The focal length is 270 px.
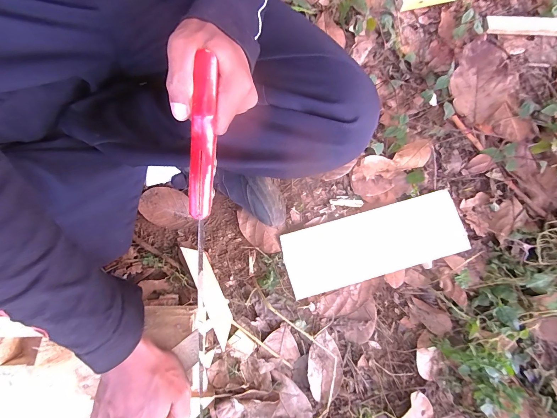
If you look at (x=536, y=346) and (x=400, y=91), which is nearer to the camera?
(x=536, y=346)

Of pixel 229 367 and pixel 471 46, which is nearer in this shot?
pixel 229 367

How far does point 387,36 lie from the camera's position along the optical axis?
0.54m

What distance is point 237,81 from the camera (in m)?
0.23

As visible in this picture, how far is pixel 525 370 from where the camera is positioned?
1.424 ft

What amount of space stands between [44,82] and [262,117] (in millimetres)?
288

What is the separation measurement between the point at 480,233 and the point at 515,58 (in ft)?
1.26

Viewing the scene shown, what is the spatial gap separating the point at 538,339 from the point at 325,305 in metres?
0.34

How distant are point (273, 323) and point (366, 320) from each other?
0.493 ft

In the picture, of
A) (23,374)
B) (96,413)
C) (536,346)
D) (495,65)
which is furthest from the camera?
(495,65)

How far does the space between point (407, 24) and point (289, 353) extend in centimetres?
67.1

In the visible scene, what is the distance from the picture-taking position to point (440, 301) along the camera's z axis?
0.45 meters

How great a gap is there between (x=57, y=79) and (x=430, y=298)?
63.3 cm

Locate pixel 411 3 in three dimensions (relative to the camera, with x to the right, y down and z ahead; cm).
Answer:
(27.0, -41.6, 55.7)

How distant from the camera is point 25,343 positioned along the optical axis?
37.2 cm

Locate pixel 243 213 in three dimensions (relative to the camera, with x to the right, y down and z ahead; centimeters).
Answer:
(-6.2, 0.7, 48.5)

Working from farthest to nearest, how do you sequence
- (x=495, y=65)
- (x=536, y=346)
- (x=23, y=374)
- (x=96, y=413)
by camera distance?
(x=495, y=65)
(x=536, y=346)
(x=23, y=374)
(x=96, y=413)

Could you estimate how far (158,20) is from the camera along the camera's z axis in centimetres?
35.1

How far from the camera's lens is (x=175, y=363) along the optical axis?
0.31 meters

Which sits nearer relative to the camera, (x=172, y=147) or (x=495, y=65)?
(x=172, y=147)

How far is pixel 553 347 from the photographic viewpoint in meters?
0.45

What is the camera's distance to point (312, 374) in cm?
41.6

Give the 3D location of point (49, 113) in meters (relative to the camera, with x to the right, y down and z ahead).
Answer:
(-0.310, -0.129, 0.372)
